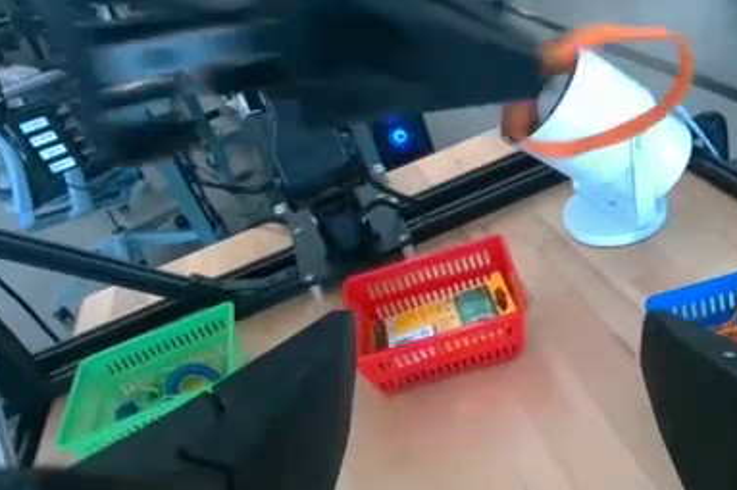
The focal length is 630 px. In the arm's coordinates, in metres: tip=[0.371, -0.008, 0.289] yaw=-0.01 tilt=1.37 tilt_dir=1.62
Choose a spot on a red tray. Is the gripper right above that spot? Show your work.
Red tray: at (435, 352)
Where the gripper would land: below the picture
Gap right in the picture ≈ -0.098 m
Gap up in the picture ≈ 0.287 m
Picture right, in the arm's axes = (cos(yaw), sin(yaw)) = (cos(-0.01), sin(-0.01)) = (1.000, -0.010)
Picture up, in the arm's axes = (-sin(yaw), cos(yaw)) = (0.010, 1.000)
Move = gap right × picture right + gap up × picture up = -0.098 × (1.000, -0.010) + 0.287 × (0.010, 1.000) = (-0.095, 0.288) m
New position = tip + move = (0.371, -0.008) + (-0.095, 0.288) = (0.276, 0.280) m
Distance to move = √((-0.095)² + 0.288²) = 0.303 m
Lined up (within 0.02 m)? 0.303 ≥ 0.02, so no
